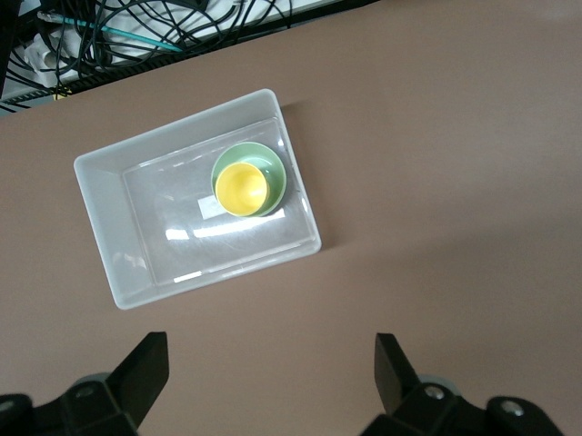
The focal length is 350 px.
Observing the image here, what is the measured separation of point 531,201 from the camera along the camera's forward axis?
0.547 m

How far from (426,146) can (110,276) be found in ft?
1.734

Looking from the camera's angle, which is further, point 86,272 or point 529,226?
point 86,272

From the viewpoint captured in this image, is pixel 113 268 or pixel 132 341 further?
pixel 132 341

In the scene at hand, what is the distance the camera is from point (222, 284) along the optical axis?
0.601 m

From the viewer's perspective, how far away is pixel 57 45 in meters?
0.615

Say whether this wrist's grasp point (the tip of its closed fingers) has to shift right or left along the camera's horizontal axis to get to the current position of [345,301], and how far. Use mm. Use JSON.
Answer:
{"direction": "right", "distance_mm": 94}

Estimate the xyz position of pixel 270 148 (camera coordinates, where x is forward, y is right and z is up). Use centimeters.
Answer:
(58.7, -3.9, 12.2)

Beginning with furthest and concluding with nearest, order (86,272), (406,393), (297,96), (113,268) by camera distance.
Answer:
(86,272) > (297,96) > (113,268) > (406,393)

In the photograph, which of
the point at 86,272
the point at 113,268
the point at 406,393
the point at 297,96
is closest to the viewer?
the point at 406,393

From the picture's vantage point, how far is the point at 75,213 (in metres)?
0.624

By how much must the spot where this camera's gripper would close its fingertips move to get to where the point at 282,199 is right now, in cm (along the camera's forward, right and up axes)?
(42.3, -0.9, 10.0)

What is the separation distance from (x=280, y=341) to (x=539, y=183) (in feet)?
1.588

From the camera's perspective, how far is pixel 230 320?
0.600 metres

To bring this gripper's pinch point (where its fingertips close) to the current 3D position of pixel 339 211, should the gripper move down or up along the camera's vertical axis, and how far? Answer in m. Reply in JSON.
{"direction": "up", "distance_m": 0.080}

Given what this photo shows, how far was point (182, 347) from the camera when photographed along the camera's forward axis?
1.999 ft

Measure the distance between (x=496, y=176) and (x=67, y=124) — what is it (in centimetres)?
73.4

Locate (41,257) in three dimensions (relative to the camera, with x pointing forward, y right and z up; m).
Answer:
(0.632, -0.457, -0.065)

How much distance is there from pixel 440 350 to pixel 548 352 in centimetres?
16.5

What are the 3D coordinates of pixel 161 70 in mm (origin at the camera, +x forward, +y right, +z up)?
(604, -229, 262)

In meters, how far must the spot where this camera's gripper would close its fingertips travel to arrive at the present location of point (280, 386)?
0.480

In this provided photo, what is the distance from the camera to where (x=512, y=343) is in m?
0.554

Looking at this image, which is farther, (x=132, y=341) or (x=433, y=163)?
(x=132, y=341)

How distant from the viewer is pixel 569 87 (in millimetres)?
538

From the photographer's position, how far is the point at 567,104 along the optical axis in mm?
538

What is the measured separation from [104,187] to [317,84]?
0.388 m

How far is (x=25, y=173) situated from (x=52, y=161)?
5.8 cm
